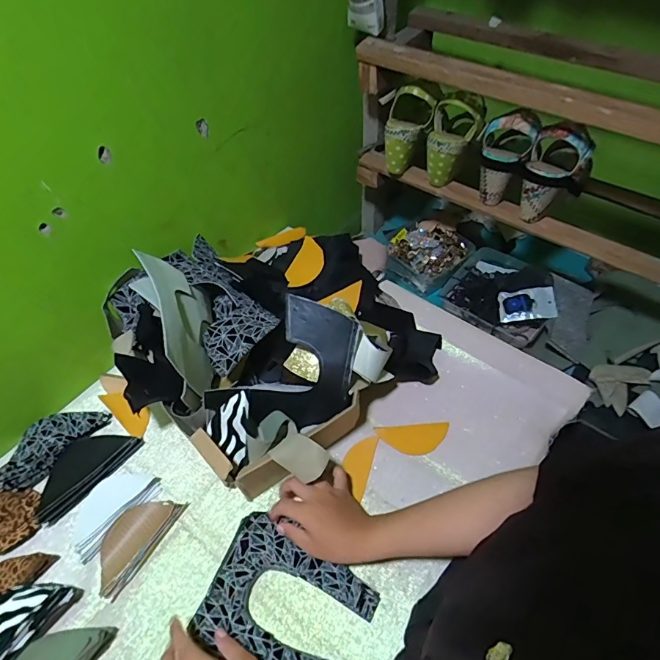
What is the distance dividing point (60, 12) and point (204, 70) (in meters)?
0.20

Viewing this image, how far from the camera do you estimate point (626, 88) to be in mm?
636

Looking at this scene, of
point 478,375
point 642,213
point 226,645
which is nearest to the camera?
point 226,645

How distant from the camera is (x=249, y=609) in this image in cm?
51.0

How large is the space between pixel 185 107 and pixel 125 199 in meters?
0.15

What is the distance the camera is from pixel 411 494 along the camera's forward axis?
0.58 meters

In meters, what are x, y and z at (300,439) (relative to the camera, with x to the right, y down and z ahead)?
(-0.035, 0.131, 0.516)

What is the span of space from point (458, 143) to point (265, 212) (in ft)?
1.18

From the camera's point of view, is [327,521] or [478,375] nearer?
[327,521]

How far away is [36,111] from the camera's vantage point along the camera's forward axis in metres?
0.45

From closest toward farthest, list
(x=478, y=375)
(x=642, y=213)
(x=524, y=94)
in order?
(x=524, y=94) → (x=478, y=375) → (x=642, y=213)

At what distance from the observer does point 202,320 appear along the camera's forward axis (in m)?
0.59

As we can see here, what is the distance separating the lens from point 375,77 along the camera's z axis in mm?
701

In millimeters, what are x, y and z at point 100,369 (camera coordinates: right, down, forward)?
(-357, 62, 673)

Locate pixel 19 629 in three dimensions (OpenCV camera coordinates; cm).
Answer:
(-33.1, 31.9, 46.0)

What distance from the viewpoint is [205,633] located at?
1.565 feet

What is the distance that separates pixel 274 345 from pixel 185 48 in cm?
40.5

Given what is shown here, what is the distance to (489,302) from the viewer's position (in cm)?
83.9

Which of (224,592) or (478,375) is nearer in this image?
(224,592)

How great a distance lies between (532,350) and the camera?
817 millimetres

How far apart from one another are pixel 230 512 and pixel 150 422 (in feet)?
0.61

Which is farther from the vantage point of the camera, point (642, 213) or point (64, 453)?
point (642, 213)

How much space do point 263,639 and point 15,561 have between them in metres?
0.32
